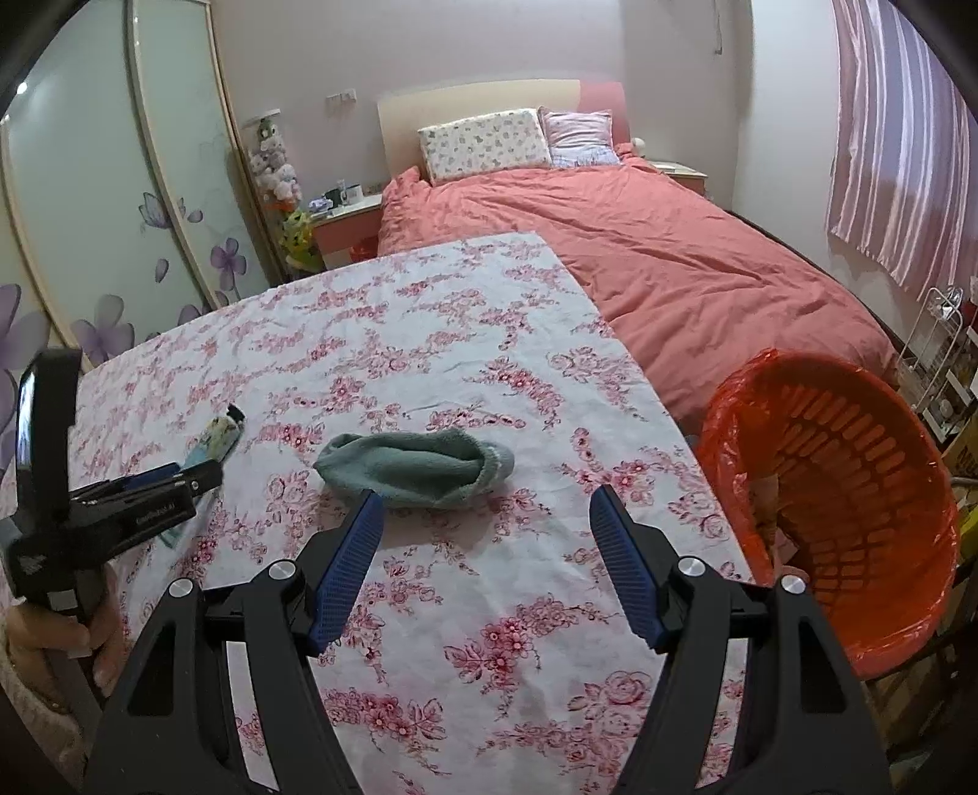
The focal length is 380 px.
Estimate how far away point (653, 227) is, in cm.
109.0
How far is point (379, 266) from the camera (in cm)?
41.5
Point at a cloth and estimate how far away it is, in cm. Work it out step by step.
Position in the image: (446, 468)
Edge pixels: (413, 433), (416, 507)
Size in the image = √((416 - 413)² + (507 - 433)²) = 74 px
Real size ≈ 3.8 cm
Distance from the camera = focal length · real size / size in the image = 380 · 3.8 / 74 = 19.5 cm
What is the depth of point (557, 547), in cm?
17.0
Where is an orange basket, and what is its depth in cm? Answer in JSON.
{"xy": [765, 428], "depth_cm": 22.3}
